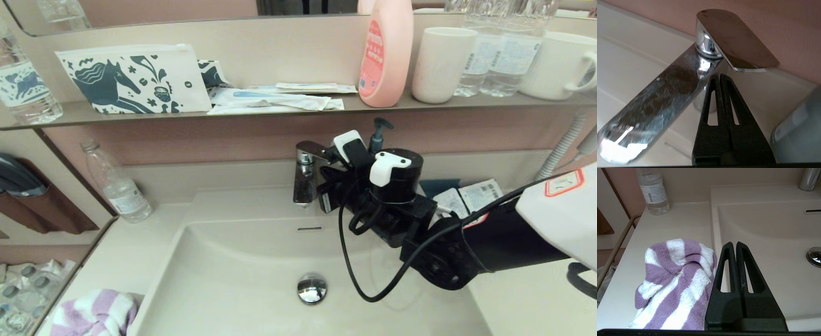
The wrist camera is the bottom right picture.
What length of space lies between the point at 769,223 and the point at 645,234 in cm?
36.3

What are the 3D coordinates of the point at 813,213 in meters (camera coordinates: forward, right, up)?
(0.440, 0.322, 0.117)

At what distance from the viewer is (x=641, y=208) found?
0.55 metres

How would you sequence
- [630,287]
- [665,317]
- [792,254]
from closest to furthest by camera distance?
[665,317] → [630,287] → [792,254]

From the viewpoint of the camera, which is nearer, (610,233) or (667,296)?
(667,296)

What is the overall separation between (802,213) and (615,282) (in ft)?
1.72

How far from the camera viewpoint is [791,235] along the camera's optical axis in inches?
17.87

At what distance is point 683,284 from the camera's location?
0.772 ft

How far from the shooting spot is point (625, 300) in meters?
0.30

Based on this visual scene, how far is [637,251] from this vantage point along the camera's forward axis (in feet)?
1.28

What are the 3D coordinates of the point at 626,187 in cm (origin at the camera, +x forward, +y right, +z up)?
(49.7, -25.8, 20.3)

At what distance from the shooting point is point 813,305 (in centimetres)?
30.6

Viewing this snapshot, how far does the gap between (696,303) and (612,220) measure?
0.53 metres

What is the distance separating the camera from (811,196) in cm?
42.4

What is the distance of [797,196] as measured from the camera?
1.397ft

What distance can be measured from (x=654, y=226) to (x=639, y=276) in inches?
7.07

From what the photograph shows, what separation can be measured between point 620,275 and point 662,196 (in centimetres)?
25.4

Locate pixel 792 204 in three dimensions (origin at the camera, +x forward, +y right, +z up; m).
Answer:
(0.419, 0.242, 0.137)

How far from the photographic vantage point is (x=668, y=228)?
446 mm

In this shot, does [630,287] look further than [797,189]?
No

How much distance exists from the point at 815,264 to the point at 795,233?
12.2 cm

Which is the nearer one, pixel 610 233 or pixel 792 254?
pixel 792 254

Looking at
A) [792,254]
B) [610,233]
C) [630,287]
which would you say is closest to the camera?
[630,287]
